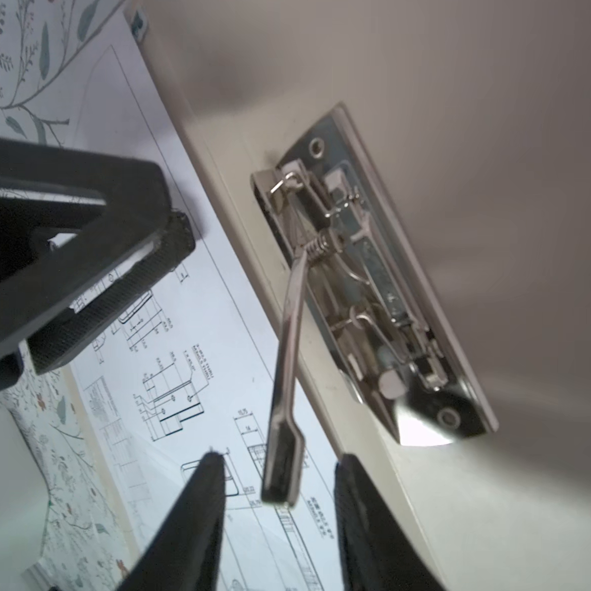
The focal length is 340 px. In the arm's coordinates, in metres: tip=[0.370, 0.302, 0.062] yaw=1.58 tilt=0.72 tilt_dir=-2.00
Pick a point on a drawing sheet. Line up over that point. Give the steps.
Drawing sheet: at (174, 375)
Going straight down, the gripper lands at: (342, 408)
Offset right in the picture ≈ -0.100 m
Offset up in the picture ≈ -0.015 m, after correcting for the viewing angle (in raw pixels, the point is above the landing spot)
Picture right, in the arm's axes = (cos(yaw), sin(yaw)) = (cos(1.58), sin(1.58)) = (-0.009, 1.000)
Picture up, in the arm's axes = (-sin(yaw), cos(yaw)) = (-1.000, -0.009)
Move = offset right × picture right + offset up × picture up = -0.100 × (-0.009, 1.000) + (-0.015) × (-1.000, -0.009) = (0.016, -0.100) m
Target = tip + move = (0.370, 0.302) + (0.016, -0.100) = (0.386, 0.202) m
Distance to move = √(0.016² + (-0.100)²) = 0.101 m
Lined up before moving (within 0.02 m)? 0.101 ≥ 0.02, so no
